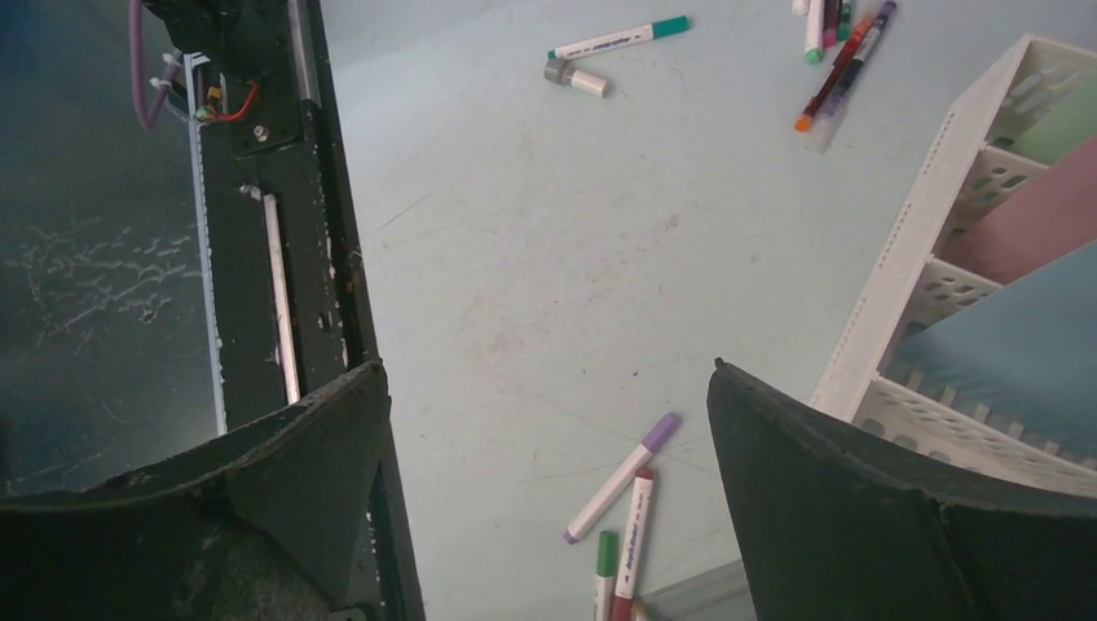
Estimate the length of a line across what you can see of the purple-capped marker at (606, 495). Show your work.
Physical size ≈ 12.5 cm
Opposite edges: (567, 541), (676, 415)
Apparent size = √((676 - 567)² + (541 - 415)²) = 167 px
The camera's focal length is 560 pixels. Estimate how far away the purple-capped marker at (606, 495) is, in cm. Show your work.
Depth = focal length × physical size / apparent size = 560 × 12.5 / 167 = 41.9 cm
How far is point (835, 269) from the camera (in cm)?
43.0
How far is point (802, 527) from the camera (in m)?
0.093
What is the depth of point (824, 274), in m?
0.431
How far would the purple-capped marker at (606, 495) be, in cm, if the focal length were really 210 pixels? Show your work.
Depth = focal length × physical size / apparent size = 210 × 12.5 / 167 = 15.7 cm
